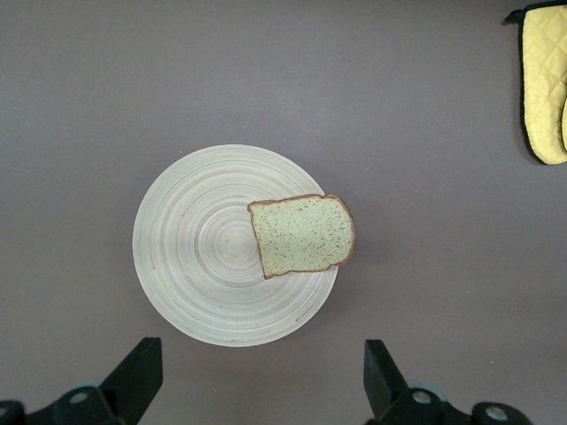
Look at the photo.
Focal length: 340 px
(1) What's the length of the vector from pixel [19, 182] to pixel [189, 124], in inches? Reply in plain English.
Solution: The real-world distance between pixel [19, 182] and pixel [189, 124] is approximately 10.7 inches.
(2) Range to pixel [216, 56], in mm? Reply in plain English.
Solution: From where the picture was taken, pixel [216, 56] is about 492 millimeters away.
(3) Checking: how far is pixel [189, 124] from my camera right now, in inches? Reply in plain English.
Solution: The z-distance from the camera to pixel [189, 124] is 19.9 inches.
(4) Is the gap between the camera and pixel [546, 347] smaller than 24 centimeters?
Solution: No.
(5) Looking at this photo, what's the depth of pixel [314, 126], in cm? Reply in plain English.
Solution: The range from the camera to pixel [314, 126] is 50.9 centimeters.
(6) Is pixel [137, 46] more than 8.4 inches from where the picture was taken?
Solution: Yes.
